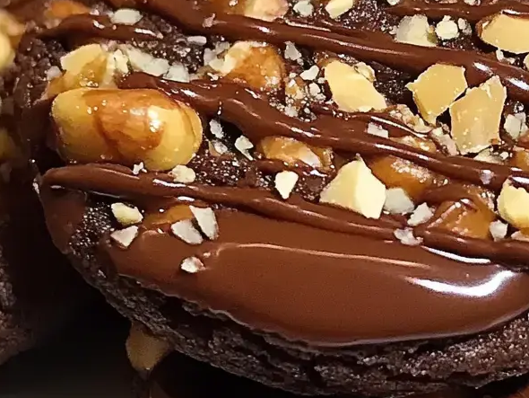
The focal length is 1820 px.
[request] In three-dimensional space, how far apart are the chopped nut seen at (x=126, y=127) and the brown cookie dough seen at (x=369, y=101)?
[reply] About 1in
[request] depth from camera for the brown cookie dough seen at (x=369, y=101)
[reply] About 8in
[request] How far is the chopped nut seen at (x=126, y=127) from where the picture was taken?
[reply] About 8in
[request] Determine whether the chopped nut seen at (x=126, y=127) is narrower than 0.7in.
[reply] Yes
